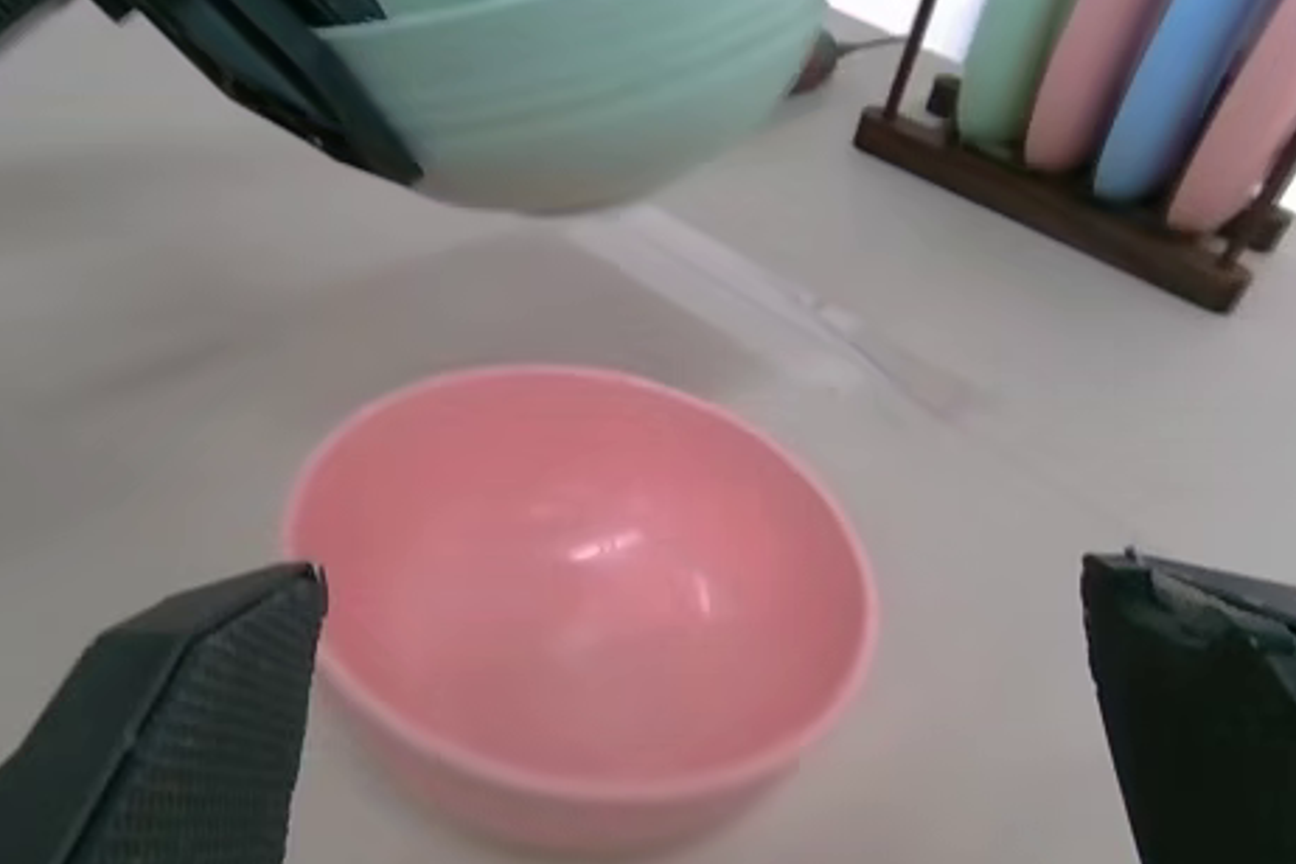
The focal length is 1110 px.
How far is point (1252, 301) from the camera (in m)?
0.540
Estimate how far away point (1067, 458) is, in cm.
40.0
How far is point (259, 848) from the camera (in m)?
0.085
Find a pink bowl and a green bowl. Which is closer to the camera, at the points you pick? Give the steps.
Pink bowl: at (598, 632), depth ~ 28.5 cm
Green bowl: at (584, 40), depth ~ 23.7 cm
Depths: 23.7 < 28.5
Answer: green bowl
